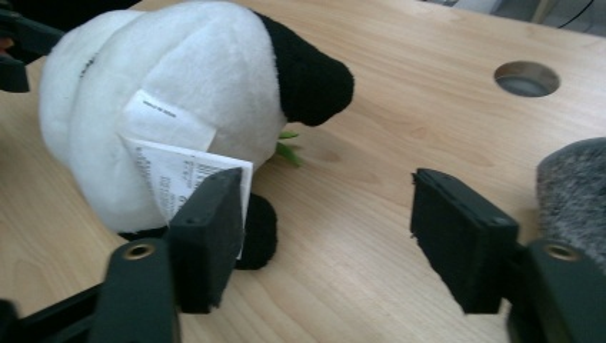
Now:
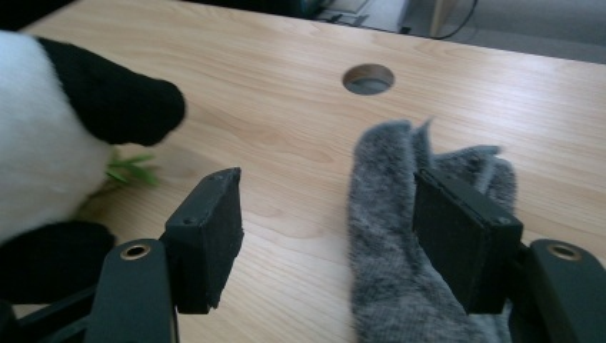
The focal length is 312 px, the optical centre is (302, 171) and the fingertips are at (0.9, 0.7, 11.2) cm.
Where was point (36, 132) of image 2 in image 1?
[258, 105]
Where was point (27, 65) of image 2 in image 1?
[260, 39]
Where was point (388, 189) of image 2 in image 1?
[598, 210]
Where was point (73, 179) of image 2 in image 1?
[263, 153]
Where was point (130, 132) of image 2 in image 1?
[310, 111]
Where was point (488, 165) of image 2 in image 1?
out of view
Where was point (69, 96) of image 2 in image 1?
[278, 71]
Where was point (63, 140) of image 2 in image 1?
[269, 115]
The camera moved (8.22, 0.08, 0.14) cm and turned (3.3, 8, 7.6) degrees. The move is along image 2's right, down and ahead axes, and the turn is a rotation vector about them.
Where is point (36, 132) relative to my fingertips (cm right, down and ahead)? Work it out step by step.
Same point in image 1: (258, 105)
Lens distortion: small
Corrected for the turn = (258, 105) rotated by (-3.3, -8, -7.6) degrees = (206, 131)
Disparity in x = 206 - 36 = 170 px
Pixels from centre = 206 - 302 = -96 px
Depth = (focal length × move right - pixels from centre × move ahead) / disparity = (312 × 8.22 - (-96) × 0.14) / 170 = (2564.64 - (-13.44)) / 170 = 2578.08 / 170 = 15.2 cm
Right of the camera = (x - centre x) × depth / focal length = (36 - 302) × 15.2 / 312 = -13.0 cm
Down from the camera = (y - centre y) × depth / focal length = (132 - 171) × 15.2 / 312 = -1.9 cm
Offset = (right, down, depth) - fingertips = (-13.0, -1.9, 15.2) - (0.9, 0.7, 11.2) = (-13.9, -2.6, 4.0) cm
Would the fingertips close on that exact spot? no
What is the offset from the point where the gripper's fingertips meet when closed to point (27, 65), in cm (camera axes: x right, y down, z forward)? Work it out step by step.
Same point in image 1: (260, 39)
Lens distortion: small
Corrected for the turn = (260, 39) rotated by (-3.3, -8, -7.6) degrees = (200, 65)
Disparity in x = 200 - 27 = 173 px
Pixels from centre = 200 - 302 = -102 px
Depth = (focal length × move right - pixels from centre × move ahead) / disparity = (312 × 8.22 - (-102) × 0.14) / 173 = (2564.64 - (-14.28)) / 173 = 2578.92 / 173 = 14.9 cm
Right of the camera = (x - centre x) × depth / focal length = (27 - 302) × 14.9 / 312 = -13.1 cm
Down from the camera = (y - centre y) × depth / focal length = (65 - 171) × 14.9 / 312 = -5.1 cm
Offset = (right, down, depth) - fingertips = (-13.1, -5.1, 14.9) - (0.9, 0.7, 11.2) = (-14.0, -5.8, 3.7) cm
Would the fingertips close on that exact spot? no
